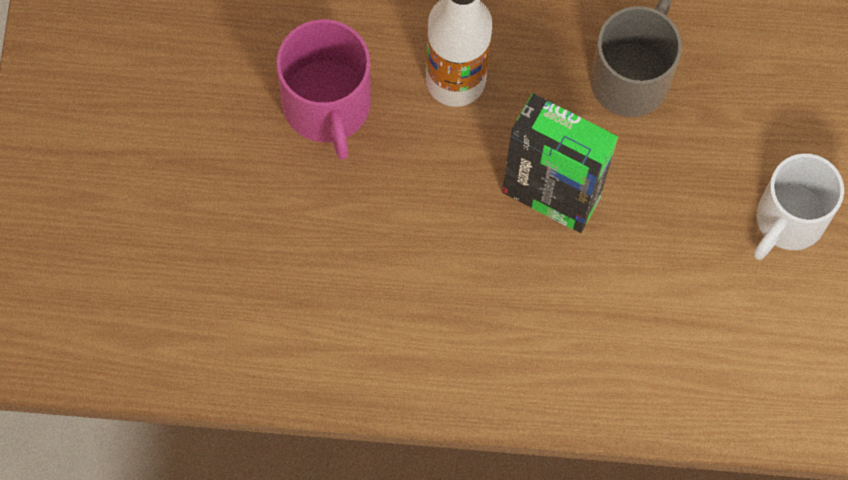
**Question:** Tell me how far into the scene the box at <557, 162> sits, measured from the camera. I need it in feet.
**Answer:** 6.6

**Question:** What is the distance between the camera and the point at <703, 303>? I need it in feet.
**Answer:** 7.0

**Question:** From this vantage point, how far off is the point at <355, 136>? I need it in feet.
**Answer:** 7.2

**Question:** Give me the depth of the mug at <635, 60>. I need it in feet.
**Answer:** 7.3

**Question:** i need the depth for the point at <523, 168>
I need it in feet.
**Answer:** 6.8

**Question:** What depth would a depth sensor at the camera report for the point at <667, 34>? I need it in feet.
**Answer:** 7.1

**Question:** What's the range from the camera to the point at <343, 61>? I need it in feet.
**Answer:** 7.2

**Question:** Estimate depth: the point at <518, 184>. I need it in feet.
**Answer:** 7.0

